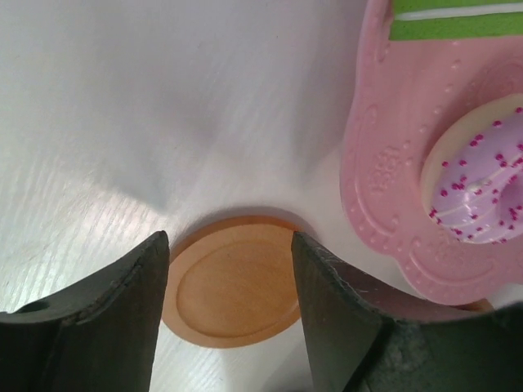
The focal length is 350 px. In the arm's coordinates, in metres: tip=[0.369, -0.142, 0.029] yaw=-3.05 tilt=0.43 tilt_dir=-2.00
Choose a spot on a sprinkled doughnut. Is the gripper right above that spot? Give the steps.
Sprinkled doughnut: pixel (500, 171)
Spot straight below the gripper: (222, 218)
Offset right in the picture ≈ 0.105 m
Offset up in the picture ≈ 0.030 m
Picture right, in the arm's axes = (cos(yaw), sin(yaw)) = (cos(-3.05), sin(-3.05)) = (-0.996, -0.091)
Picture up, in the arm's axes = (-sin(yaw), cos(yaw)) = (0.091, -0.996)
Move = offset right × picture right + offset up × picture up = 0.105 × (-0.996, -0.091) + 0.030 × (0.091, -0.996) = (-0.102, -0.039) m
New position = tip + move = (0.369, -0.142) + (-0.102, -0.039) = (0.267, -0.181) m
Distance to move = √((-0.102)² + (-0.039)²) = 0.109 m
Lined up (within 0.02 m)? 0.109 ≥ 0.02, so no
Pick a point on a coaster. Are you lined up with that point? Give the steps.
Coaster: pixel (230, 306)
Spot straight below the gripper: (222, 218)
Offset right in the picture ≈ 0.003 m
Offset up in the picture ≈ -0.057 m
Picture right, in the arm's axes = (cos(yaw), sin(yaw)) = (cos(-3.05), sin(-3.05)) = (-0.996, -0.091)
Picture up, in the arm's axes = (-sin(yaw), cos(yaw)) = (0.091, -0.996)
Move = offset right × picture right + offset up × picture up = 0.003 × (-0.996, -0.091) + (-0.057) × (0.091, -0.996) = (-0.008, 0.056) m
New position = tip + move = (0.369, -0.142) + (-0.008, 0.056) = (0.361, -0.086) m
Distance to move = √((-0.008)² + 0.056²) = 0.057 m
Lined up (within 0.02 m)? 0.057 ≥ 0.02, so no
